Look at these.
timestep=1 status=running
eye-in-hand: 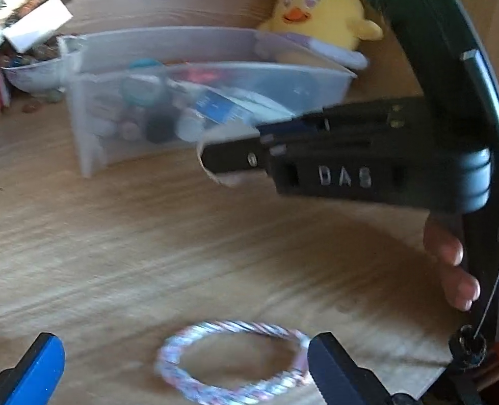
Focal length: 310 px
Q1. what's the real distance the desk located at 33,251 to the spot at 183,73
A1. approximately 151 mm

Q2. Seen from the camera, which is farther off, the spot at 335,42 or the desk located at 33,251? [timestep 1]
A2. the spot at 335,42

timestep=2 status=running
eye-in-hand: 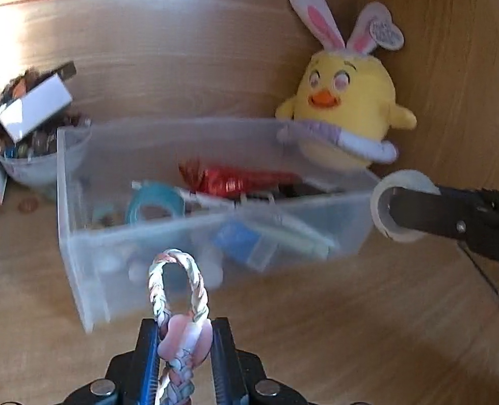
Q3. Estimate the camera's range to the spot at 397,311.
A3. approximately 240 mm

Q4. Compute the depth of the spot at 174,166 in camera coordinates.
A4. approximately 312 mm

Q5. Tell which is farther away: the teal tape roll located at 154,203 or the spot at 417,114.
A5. the spot at 417,114

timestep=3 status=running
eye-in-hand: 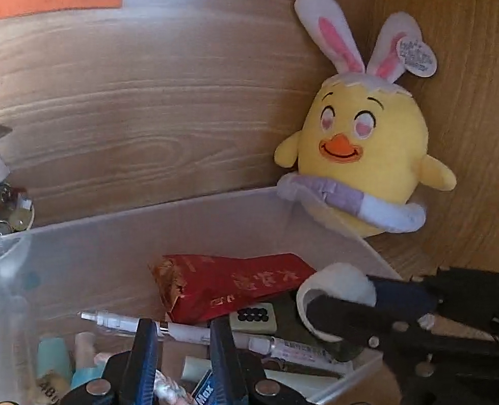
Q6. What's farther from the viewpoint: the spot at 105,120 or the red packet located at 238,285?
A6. the spot at 105,120

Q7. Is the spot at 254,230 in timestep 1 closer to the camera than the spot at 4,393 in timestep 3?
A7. no

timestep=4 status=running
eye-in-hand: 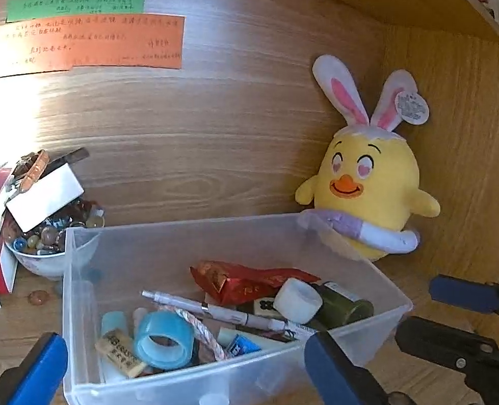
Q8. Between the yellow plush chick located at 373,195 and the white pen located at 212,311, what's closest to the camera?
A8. the white pen

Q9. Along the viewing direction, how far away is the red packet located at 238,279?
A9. approximately 272 mm

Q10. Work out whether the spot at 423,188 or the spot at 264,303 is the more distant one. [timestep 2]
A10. the spot at 264,303

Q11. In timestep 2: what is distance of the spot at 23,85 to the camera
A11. approximately 217 mm

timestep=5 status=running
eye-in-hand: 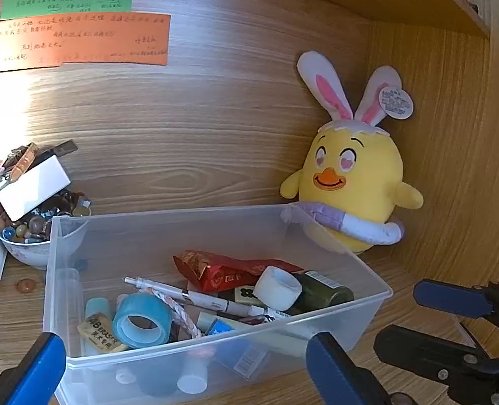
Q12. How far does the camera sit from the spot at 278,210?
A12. approximately 347 mm

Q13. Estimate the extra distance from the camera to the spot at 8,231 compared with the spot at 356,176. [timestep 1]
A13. approximately 57 mm

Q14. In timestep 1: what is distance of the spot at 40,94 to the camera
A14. approximately 291 mm

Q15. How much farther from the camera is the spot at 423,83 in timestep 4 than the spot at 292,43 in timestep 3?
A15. 57 mm

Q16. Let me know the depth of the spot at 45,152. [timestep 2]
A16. approximately 246 mm

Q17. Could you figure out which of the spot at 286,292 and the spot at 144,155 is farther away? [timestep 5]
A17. the spot at 144,155

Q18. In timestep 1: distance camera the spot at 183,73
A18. approximately 198 mm

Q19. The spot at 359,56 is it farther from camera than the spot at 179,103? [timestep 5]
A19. yes

